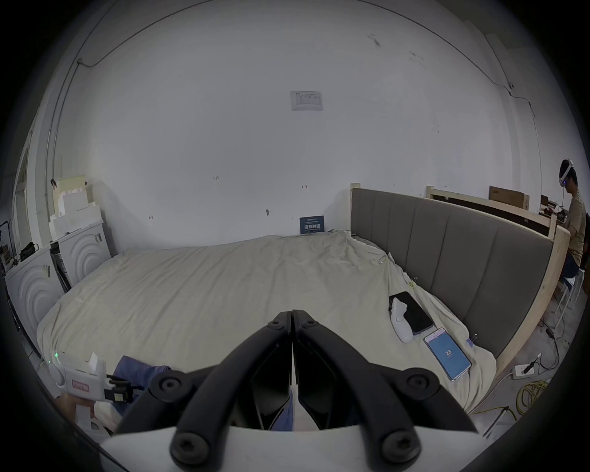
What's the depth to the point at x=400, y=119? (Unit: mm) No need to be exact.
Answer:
~1051mm
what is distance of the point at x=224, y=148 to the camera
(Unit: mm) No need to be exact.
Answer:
~1031mm
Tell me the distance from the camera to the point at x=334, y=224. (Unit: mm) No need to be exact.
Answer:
~1274mm
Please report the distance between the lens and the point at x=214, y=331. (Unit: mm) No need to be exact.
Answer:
~419mm
